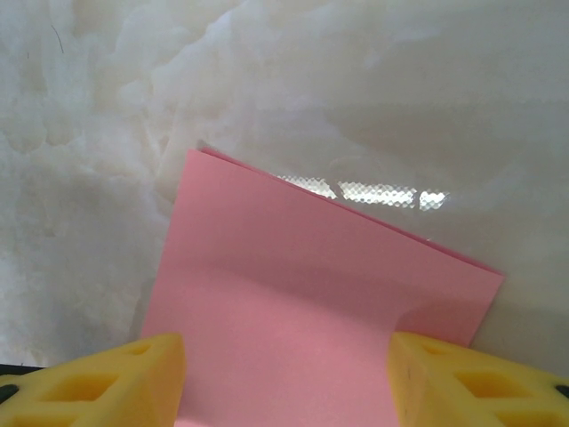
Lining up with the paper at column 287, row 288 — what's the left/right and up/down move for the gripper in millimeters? Go 0 millimeters right and 5 millimeters up.
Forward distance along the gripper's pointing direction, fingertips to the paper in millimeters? Approx. 19 millimeters.
